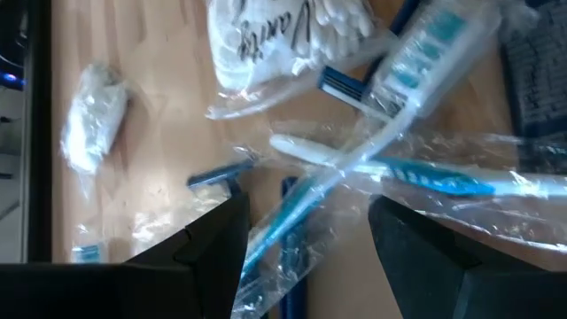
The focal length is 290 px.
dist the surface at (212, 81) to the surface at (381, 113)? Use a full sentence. Going straight from the surface at (212, 81) to the surface at (381, 113) covers 12.0 cm.
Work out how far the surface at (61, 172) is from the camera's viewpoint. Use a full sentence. The image puts the surface at (61, 172) at a depth of 30.0 cm.
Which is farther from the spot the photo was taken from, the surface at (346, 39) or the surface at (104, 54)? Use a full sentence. For the surface at (346, 39) versus the surface at (104, 54), the deeper object is the surface at (104, 54).
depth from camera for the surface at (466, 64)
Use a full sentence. From the lens, the surface at (466, 64) is about 9.1 cm away.
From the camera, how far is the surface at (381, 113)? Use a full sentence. Measured from the camera, the surface at (381, 113) is 10.7 cm away.
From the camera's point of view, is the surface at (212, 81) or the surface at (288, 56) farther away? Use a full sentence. In this photo, of the surface at (288, 56) and the surface at (212, 81), the more distant one is the surface at (212, 81).
